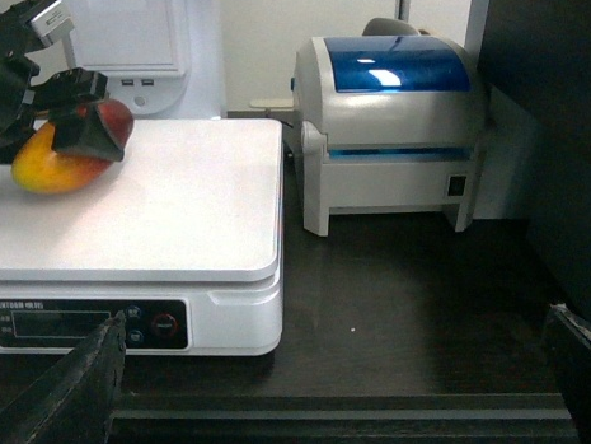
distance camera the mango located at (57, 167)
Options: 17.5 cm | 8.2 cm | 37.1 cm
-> 37.1 cm
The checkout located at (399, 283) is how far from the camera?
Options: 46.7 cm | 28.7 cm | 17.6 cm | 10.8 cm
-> 46.7 cm
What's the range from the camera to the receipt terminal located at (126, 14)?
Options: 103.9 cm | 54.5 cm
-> 54.5 cm
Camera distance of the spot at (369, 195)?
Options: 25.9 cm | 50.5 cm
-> 50.5 cm
